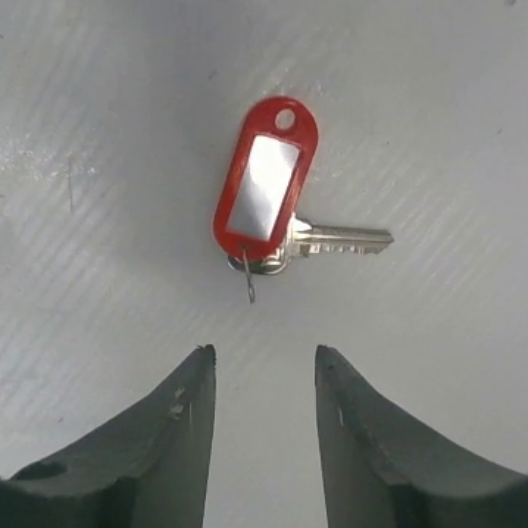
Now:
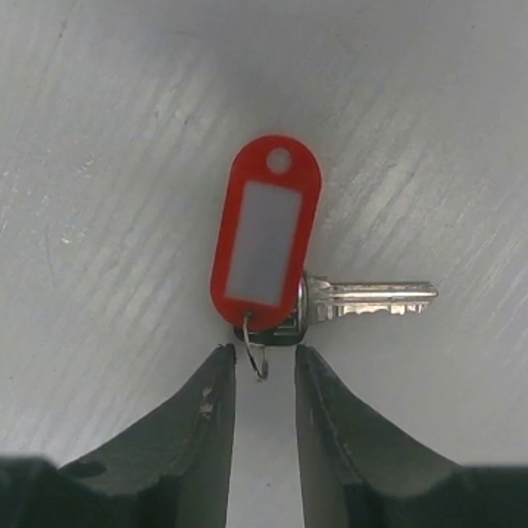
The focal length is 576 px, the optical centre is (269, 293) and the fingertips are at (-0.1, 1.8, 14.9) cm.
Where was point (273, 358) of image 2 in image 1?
[259, 284]
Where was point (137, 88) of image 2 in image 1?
[166, 41]
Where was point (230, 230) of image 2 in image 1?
[236, 175]
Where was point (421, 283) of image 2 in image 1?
[382, 231]
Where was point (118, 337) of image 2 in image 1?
[125, 258]
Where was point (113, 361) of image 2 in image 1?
[118, 279]
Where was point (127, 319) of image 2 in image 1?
[135, 243]
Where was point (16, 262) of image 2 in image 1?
[37, 186]
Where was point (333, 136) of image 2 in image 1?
[332, 103]
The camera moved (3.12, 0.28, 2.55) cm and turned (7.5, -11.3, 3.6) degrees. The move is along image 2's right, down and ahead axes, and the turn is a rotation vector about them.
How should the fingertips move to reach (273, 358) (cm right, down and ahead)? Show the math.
Same point in image 1: (259, 284)
Lens distortion: small
Corrected for the turn = (259, 284) rotated by (-7.5, 11.3, -3.6) degrees = (376, 357)
Disparity in x = 376 - 273 = 103 px
Pixels from centre = 376 - 269 = 107 px
Depth = (focal length * move right - pixels from centre * move ahead) / disparity = (576 * 3.12 - 107 * 2.55) / 103 = (1797.12 - 272.85) / 103 = 1524.27 / 103 = 14.8 cm
Right of the camera = (x - centre x) * depth / focal length = (273 - 269) * 14.8 / 576 = 0.1 cm
Down from the camera = (y - centre y) * depth / focal length = (358 - 293) * 14.8 / 576 = 1.7 cm
From the fingertips = (right, down, depth) - fingertips = (0.1, 1.7, 14.8) - (-0.1, 1.8, 14.9) = (0.2, -0.1, -0.1) cm
Between the fingers? yes
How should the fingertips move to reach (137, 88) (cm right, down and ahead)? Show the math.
Same point in image 1: (166, 41)
Lens distortion: small
Corrected for the turn = (166, 41) rotated by (-7.5, 11.3, -3.6) degrees = (270, 133)
Disparity in x = 270 - 137 = 133 px
Pixels from centre = 270 - 269 = 1 px
Depth = (focal length * move right - pixels from centre * move ahead) / disparity = (576 * 3.12 - 1 * 2.55) / 133 = (1797.12 - 2.55) / 133 = 1794.57 / 133 = 13.5 cm
Right of the camera = (x - centre x) * depth / focal length = (137 - 269) * 13.5 / 576 = -3.1 cm
Down from the camera = (y - centre y) * depth / focal length = (88 - 293) * 13.5 / 576 = -4.8 cm
From the fingertips = (right, down, depth) - fingertips = (-3.1, -4.8, 13.5) - (-0.1, 1.8, 14.9) = (-3.0, -6.6, -1.4) cm
Between the fingers? no
